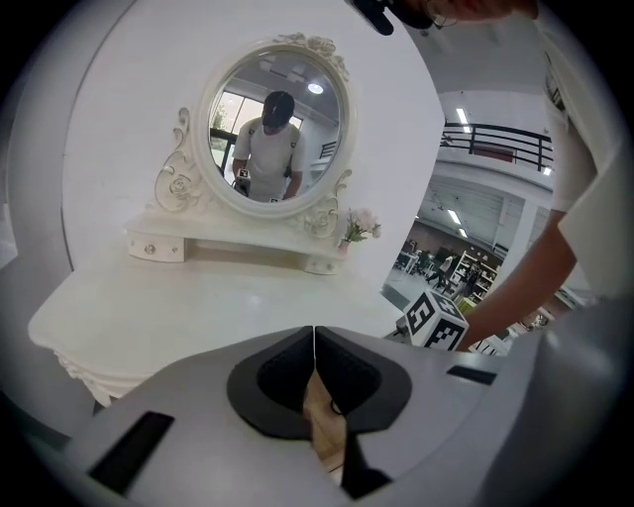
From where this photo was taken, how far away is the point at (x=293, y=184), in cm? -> 51.0
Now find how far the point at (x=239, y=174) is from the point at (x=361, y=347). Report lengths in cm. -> 53.4
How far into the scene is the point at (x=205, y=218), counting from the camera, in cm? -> 39.9
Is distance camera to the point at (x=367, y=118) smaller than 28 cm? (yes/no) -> No
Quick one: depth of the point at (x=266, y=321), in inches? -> 11.3
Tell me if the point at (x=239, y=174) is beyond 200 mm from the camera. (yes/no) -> Yes
